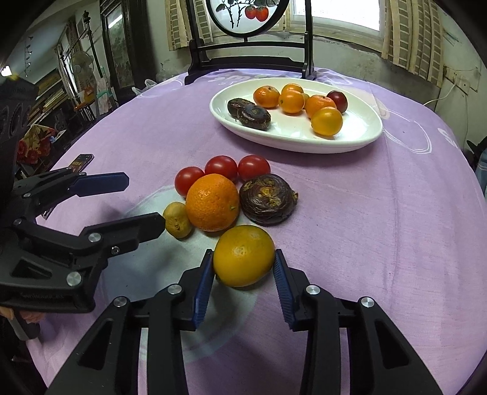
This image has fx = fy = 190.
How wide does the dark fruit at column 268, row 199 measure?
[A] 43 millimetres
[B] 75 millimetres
[A] 43 millimetres

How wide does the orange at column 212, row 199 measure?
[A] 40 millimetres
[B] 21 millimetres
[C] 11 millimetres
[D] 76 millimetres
[A] 40 millimetres

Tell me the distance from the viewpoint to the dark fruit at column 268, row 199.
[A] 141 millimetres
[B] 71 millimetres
[A] 141 millimetres

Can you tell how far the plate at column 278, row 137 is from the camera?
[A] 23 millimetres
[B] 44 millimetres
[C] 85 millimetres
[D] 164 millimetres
[D] 164 millimetres

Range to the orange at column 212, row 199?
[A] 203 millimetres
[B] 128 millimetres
[B] 128 millimetres

